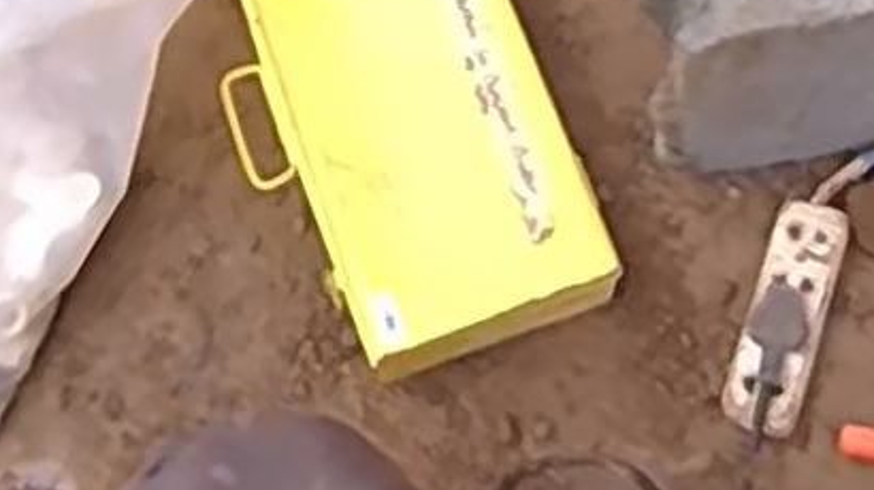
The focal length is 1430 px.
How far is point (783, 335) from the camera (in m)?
0.853
